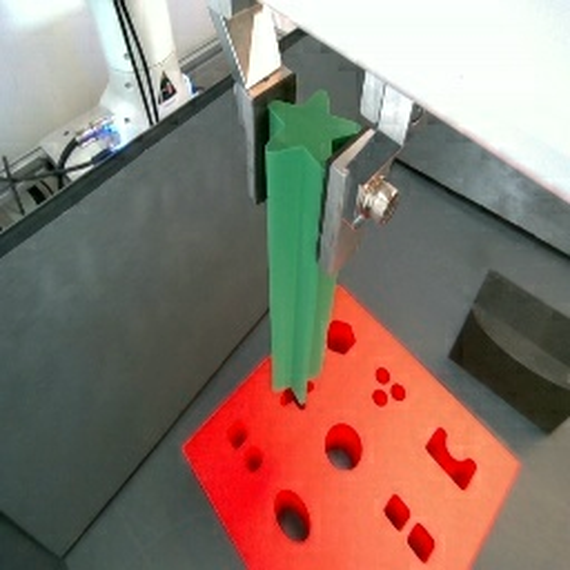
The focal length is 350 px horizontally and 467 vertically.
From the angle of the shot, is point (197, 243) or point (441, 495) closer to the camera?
point (441, 495)

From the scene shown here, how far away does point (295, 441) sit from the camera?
0.34 m

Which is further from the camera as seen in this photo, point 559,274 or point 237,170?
point 559,274

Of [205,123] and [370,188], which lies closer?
[370,188]

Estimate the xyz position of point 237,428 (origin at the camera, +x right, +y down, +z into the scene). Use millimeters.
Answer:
(-42, 109, 358)

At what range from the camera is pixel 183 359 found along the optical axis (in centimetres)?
41.1

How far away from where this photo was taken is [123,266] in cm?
37.7

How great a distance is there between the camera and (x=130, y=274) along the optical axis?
381mm

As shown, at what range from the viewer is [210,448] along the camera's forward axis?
13.46 inches

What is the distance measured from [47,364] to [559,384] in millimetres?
510

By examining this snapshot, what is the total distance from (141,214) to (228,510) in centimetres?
25.0

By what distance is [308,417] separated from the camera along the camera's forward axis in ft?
1.16

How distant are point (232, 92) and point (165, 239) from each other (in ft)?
0.56

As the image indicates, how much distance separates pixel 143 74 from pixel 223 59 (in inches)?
17.44

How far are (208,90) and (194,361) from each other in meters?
0.27

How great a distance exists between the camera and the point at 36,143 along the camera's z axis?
0.77m

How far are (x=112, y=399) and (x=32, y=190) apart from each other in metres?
0.53

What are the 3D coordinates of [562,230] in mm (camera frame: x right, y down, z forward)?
(415, -63, 504)

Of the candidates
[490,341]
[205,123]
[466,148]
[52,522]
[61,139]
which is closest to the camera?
[52,522]

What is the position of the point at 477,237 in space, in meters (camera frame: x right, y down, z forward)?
(0.309, -0.059, 0.536)

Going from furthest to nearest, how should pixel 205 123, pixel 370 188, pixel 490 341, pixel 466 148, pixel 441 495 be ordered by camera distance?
pixel 466 148 > pixel 205 123 > pixel 490 341 > pixel 441 495 > pixel 370 188

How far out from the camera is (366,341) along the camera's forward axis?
0.39m

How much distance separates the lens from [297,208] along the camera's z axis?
13.4 centimetres
